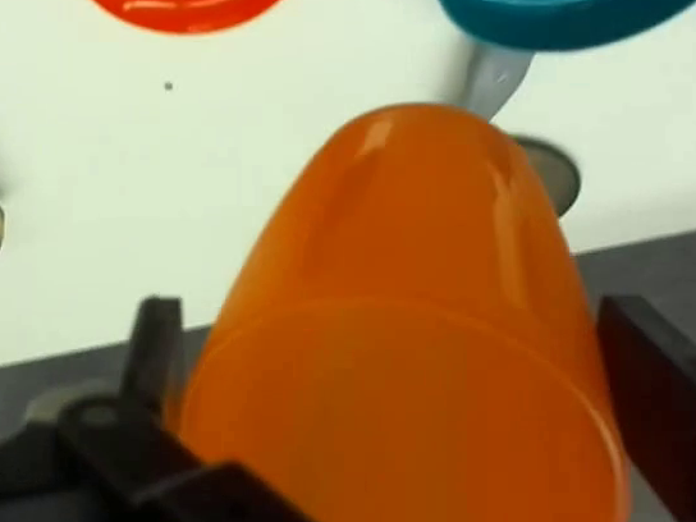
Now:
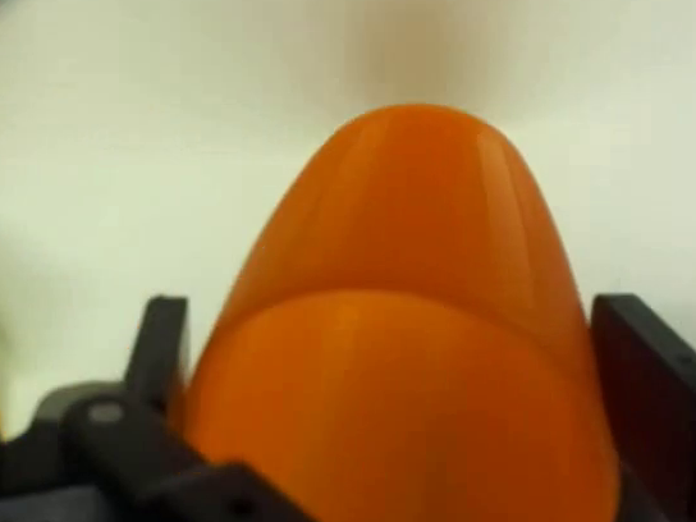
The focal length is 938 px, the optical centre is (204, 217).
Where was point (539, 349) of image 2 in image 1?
moved
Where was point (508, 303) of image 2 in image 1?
moved
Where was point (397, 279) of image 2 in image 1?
moved
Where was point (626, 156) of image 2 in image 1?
out of view
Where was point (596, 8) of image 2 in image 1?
out of view
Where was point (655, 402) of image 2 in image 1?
on the gripper
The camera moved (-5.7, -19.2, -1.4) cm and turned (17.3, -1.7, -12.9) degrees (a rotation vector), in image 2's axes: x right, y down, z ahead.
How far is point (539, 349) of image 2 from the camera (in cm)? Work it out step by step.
Same point in image 1: it moved, so can't triangulate
Depth ≈ 13.6 cm
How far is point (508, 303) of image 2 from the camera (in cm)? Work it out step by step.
Same point in image 1: it moved, so can't triangulate
Depth ≈ 14.1 cm
